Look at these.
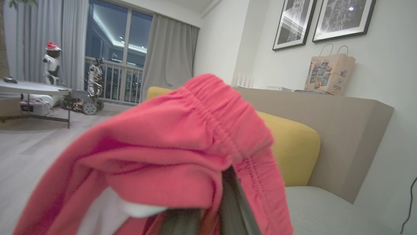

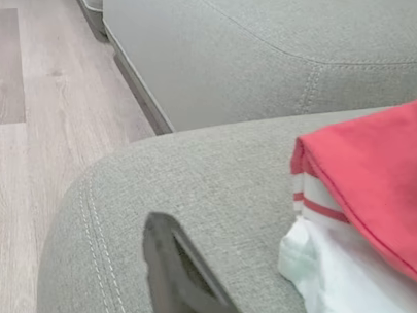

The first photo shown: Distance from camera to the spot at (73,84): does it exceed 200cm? Yes
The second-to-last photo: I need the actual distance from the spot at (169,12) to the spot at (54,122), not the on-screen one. That's roughly 281cm.
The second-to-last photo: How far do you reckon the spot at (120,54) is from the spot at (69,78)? 102cm or so.
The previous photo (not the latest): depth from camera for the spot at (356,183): I'd say 86cm.
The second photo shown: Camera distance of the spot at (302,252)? About 25cm.
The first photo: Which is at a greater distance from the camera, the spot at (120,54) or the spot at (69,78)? The spot at (120,54) lies farther out.
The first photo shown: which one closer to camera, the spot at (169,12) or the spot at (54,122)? Should be the spot at (54,122).
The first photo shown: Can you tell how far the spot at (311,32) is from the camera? Estimated at 153cm.
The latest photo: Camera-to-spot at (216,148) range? Looks like 39cm.
